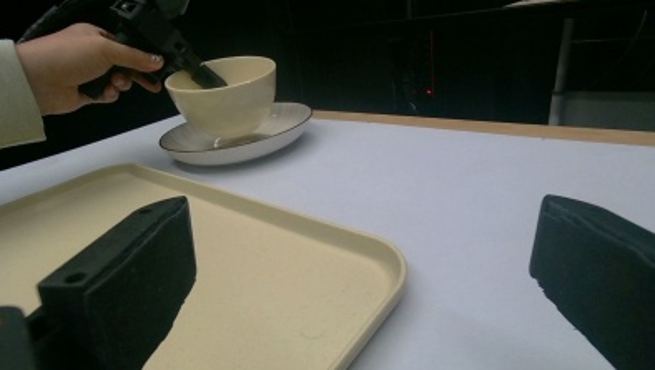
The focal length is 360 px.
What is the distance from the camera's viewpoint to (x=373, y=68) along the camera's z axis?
1449 mm

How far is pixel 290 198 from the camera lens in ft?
0.98

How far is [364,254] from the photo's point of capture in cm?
21.0

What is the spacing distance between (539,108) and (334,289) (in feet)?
5.47

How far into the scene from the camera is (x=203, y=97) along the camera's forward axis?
1.176 ft

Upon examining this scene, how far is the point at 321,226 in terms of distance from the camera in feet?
0.76

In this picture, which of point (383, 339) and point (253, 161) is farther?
point (253, 161)

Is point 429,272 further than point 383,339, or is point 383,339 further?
point 429,272

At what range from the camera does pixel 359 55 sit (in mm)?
1430

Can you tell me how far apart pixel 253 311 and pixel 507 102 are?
1.63 meters

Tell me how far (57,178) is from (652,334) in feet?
1.71

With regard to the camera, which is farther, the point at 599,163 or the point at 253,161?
the point at 253,161

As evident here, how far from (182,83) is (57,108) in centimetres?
12.1

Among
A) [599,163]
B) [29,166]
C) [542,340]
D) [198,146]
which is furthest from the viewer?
[29,166]

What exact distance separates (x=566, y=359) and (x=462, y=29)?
118.2 centimetres

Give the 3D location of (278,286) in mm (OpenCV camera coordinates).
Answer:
(-27, 56, 200)

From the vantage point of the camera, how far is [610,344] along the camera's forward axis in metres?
0.07

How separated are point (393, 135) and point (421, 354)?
0.28m

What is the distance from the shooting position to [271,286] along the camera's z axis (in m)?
0.20

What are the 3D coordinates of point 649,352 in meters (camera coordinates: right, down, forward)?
(0.056, 0.029, 0.063)

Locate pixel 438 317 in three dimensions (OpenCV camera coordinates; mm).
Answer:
(52, 62, 169)

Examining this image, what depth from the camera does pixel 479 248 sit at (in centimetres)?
21.0

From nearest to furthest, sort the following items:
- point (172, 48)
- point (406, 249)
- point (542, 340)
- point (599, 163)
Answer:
point (542, 340) → point (406, 249) → point (599, 163) → point (172, 48)
